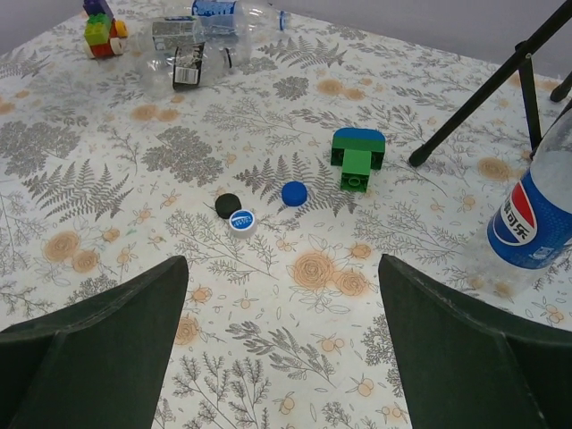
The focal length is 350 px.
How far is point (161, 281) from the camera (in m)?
0.12
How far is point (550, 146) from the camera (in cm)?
23.0
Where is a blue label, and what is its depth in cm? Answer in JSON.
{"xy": [529, 231], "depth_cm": 25.8}
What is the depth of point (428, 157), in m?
0.45
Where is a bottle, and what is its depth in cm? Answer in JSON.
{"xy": [511, 252], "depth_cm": 28.1}
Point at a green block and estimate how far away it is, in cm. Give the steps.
Position in the image: (356, 164)
Edge pixels: (353, 190), (358, 150)
Span in the image = sqrt((358 - 353)^2 + (190 - 150)^2) = 40 px
Real span ≈ 4.7 cm
Distance = focal length * real span / span in the image = 350 * 4.7 / 40 = 41.1 cm
